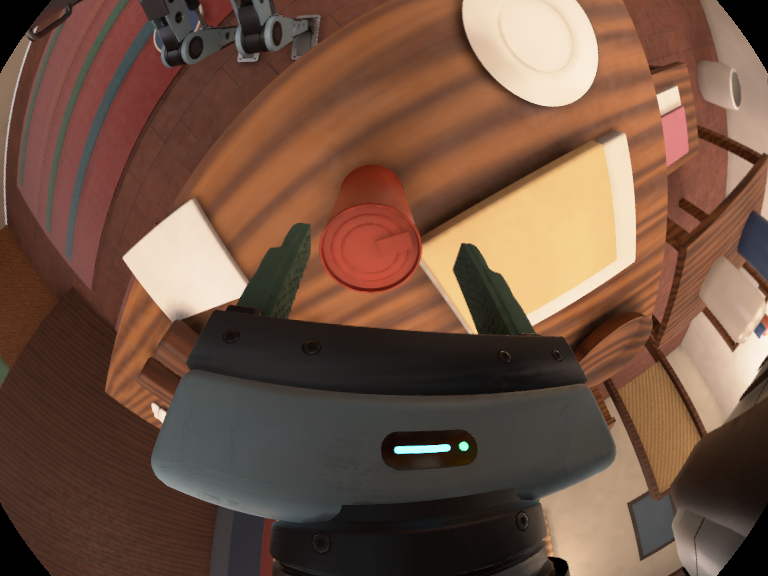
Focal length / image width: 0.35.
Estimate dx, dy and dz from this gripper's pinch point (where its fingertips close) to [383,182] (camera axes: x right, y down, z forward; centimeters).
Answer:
(-0.2, -6.4, 5.8)

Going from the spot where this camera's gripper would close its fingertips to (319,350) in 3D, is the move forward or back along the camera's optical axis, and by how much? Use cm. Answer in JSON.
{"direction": "back", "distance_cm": 9.2}

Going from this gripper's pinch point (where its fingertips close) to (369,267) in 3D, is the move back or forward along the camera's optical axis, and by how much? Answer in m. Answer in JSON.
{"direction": "forward", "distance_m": 0.042}

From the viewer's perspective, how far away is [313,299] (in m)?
0.373

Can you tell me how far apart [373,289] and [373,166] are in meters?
0.137

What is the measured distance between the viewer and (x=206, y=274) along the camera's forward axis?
1.061 feet

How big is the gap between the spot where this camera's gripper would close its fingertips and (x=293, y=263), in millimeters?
59

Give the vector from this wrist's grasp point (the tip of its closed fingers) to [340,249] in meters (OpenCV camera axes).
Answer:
(-0.032, -0.003, 0.032)

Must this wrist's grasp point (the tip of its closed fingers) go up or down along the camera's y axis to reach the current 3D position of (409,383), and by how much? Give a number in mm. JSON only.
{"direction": "down", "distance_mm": 45}

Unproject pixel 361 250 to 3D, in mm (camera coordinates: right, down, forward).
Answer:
(-16, -26, 184)

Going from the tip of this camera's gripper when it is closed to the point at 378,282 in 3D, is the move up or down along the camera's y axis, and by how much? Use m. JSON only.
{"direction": "down", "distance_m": 0.019}

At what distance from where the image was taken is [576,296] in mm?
359

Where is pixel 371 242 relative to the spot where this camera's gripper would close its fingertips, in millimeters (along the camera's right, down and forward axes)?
(-10, -8, 29)

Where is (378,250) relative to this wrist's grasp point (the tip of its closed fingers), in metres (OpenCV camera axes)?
(-0.005, -0.002, 0.031)

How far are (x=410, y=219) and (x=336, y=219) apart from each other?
0.162ft

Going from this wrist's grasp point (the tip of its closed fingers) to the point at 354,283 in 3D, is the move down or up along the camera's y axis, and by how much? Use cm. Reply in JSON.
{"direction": "down", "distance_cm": 2.0}

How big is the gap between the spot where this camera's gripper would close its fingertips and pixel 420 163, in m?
0.161

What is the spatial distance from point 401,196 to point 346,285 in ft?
0.276

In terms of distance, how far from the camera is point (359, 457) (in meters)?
0.040

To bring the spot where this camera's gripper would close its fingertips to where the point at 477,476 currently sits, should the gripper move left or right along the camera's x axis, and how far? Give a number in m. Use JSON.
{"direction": "right", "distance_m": 0.016}
